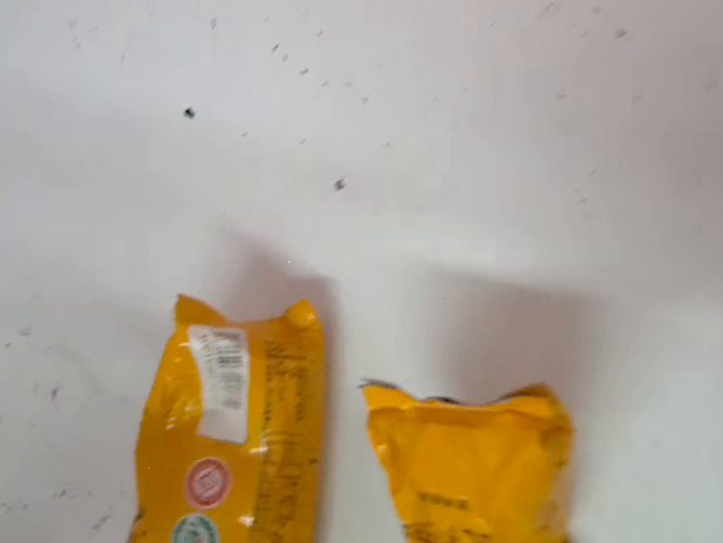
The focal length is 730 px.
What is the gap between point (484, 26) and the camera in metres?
0.280

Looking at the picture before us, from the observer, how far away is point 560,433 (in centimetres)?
19.8

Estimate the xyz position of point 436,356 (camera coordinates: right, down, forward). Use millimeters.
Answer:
(26, 27, 263)

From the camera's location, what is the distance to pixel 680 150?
0.244 m

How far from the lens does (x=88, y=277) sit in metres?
0.333

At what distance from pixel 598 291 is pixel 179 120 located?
198 millimetres

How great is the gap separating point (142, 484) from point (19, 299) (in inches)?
5.42

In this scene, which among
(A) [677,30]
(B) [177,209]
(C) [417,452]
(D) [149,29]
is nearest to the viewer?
(C) [417,452]

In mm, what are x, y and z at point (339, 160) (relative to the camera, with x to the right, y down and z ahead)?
(-9, -43, 294)

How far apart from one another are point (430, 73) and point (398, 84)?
0.046ft

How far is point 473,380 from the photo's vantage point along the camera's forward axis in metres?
0.257

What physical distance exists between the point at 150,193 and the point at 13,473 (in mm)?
128

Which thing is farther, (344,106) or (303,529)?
(344,106)

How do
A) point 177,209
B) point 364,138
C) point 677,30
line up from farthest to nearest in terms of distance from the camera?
point 177,209 > point 364,138 > point 677,30

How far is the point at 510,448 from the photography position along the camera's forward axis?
19.4cm

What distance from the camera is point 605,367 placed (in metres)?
0.241

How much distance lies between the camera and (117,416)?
0.312m

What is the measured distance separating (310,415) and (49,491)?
0.436 ft

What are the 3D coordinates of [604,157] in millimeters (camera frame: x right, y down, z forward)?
(85, -38, 253)

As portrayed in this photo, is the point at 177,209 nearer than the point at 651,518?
No

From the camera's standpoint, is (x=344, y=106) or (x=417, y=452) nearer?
(x=417, y=452)

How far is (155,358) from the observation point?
311mm
